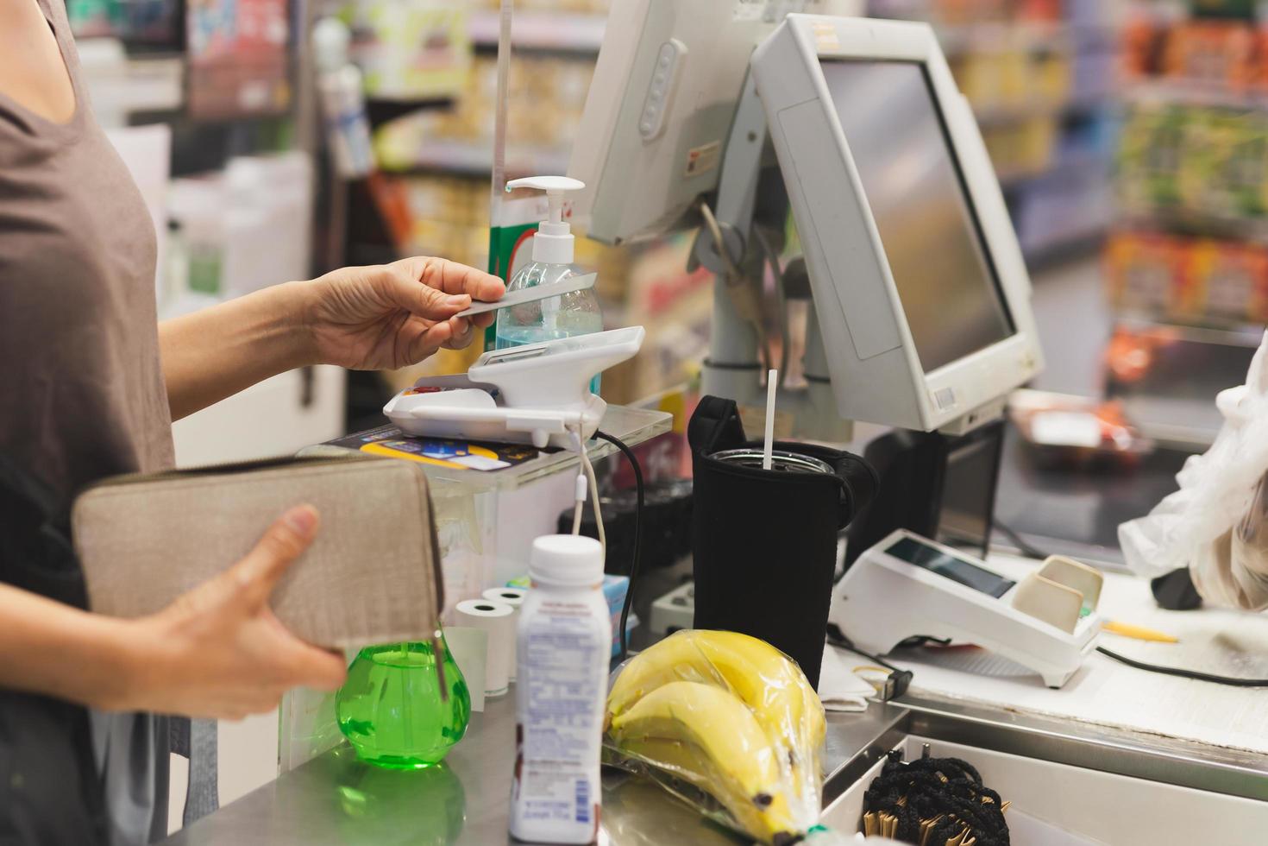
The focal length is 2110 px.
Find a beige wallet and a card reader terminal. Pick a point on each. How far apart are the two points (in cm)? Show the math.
Beige wallet: at (234, 515), depth ≈ 109.1 cm
Card reader terminal: at (969, 605), depth ≈ 151.6 cm
Difference in the image plane ≈ 45.6 cm
Depth difference = 151.6 - 109.1 = 42.5 cm
Distance = √(difference in the image plane² + depth difference²) = √(45.6² + 42.5²) = 62.3 cm
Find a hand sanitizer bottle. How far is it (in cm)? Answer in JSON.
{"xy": [548, 273], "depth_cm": 137.7}
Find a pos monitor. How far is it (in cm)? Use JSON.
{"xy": [897, 224], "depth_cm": 156.7}
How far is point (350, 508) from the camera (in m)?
1.10
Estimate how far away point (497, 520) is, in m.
1.48
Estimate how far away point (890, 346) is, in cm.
147.9
